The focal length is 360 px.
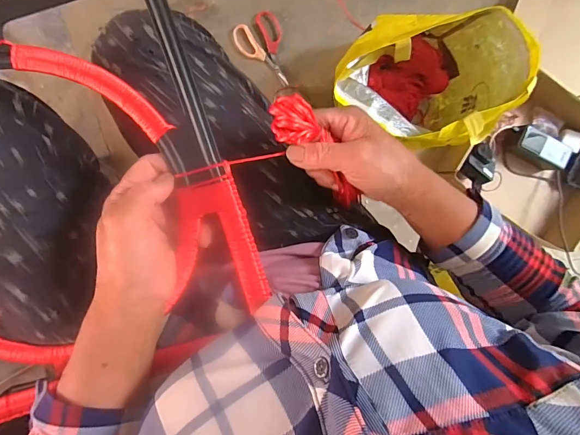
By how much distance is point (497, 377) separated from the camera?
23.5cm

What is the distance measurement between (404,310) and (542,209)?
739 mm

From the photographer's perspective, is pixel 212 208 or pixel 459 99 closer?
pixel 212 208

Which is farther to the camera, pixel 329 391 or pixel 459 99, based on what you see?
pixel 459 99

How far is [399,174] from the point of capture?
1.028 ft

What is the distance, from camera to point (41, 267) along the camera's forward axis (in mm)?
298

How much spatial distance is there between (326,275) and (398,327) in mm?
80

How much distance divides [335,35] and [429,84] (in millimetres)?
220

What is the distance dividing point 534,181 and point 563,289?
0.60 meters

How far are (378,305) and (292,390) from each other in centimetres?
8.6

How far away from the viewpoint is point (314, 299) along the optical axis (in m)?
0.28

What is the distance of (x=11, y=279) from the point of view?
0.29 m

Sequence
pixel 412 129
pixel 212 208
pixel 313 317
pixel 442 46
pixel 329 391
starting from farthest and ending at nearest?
pixel 442 46
pixel 412 129
pixel 212 208
pixel 313 317
pixel 329 391

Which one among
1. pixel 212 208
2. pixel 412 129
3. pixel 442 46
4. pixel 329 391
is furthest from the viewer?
pixel 442 46

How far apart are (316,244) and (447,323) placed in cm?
13.3

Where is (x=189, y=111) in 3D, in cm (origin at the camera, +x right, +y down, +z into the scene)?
(-8.3, -8.7, 28.5)

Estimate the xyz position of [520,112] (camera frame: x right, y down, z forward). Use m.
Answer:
(0.492, -0.228, 0.801)

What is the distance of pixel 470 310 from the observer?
0.28m

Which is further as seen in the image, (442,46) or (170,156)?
(442,46)

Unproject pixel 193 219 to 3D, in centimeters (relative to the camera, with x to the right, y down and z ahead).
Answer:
(-8.4, 0.2, 30.4)

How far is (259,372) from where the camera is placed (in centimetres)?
25.2

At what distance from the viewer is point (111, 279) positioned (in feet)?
0.85

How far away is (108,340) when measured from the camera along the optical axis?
267 mm
